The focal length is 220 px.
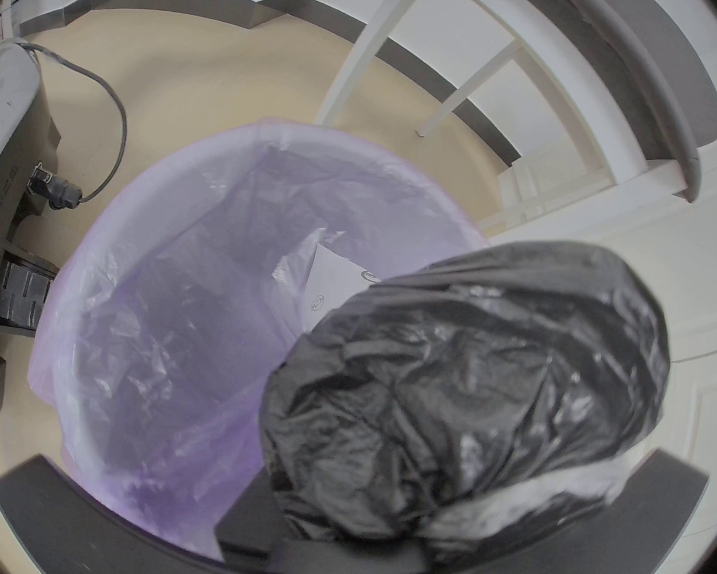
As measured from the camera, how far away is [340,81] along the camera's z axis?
10.91 inches

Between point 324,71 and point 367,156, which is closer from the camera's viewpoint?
point 367,156

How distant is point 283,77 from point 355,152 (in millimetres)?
528

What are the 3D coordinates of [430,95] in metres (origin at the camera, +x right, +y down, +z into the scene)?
(0.319, -0.803, 0.744)

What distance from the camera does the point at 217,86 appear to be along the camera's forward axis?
0.977 feet

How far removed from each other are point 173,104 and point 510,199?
1053 mm

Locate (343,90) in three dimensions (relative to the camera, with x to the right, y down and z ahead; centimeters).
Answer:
(-2.0, -31.7, 28.9)

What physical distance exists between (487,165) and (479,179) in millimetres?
200

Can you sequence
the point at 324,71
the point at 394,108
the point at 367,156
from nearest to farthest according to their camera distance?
the point at 367,156, the point at 324,71, the point at 394,108

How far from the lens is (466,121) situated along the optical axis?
0.806 meters

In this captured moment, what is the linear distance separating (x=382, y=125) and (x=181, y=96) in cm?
47.4

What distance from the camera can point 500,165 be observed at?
0.917 m

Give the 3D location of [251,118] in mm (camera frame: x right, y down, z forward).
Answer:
(-194, -311, 324)

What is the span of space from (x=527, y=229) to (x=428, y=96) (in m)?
0.929

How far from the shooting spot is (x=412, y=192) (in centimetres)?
12.8

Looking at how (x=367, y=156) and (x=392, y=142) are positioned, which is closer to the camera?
(x=367, y=156)

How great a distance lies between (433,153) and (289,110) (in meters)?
0.443

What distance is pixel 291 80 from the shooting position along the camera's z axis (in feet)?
1.288

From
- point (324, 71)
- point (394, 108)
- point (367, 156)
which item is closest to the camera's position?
point (367, 156)

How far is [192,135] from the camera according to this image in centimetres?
26.4

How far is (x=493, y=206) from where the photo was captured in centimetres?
76.7

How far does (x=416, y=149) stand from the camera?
0.563 m
